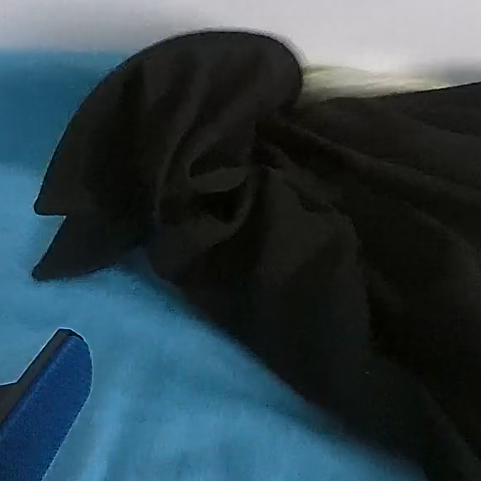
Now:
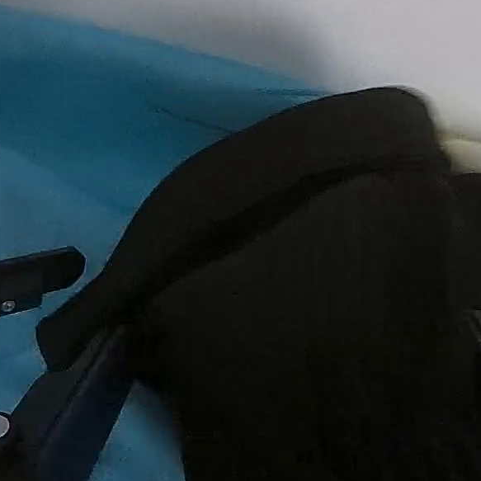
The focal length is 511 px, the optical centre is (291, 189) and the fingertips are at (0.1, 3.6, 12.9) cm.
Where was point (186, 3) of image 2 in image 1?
[106, 12]
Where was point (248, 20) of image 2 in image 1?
[151, 18]
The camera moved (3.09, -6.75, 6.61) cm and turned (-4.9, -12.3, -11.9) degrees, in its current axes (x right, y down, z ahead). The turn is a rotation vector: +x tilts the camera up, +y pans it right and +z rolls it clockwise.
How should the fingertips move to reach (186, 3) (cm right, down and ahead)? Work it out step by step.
In image 1: (106, 12)
Lens distortion: too large to triangulate
Depth ≈ 26.2 cm
Right of the camera ≈ -5.7 cm
Down from the camera ≈ -10.2 cm
Offset = (right, down, depth) - fingertips = (-5.7, -10.2, 26.2) - (0.1, 3.6, 12.9) = (-5.8, -13.8, 13.3) cm
If I closed now, would that point be between the fingertips? no
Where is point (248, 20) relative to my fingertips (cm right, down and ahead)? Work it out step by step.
In image 1: (151, 18)
Lens distortion: too large to triangulate
Depth ≈ 25.2 cm
Right of the camera ≈ -2.2 cm
Down from the camera ≈ -8.7 cm
Offset = (right, down, depth) - fingertips = (-2.2, -8.7, 25.2) - (0.1, 3.6, 12.9) = (-2.3, -12.3, 12.3) cm
If I closed now, would that point be between the fingertips? no
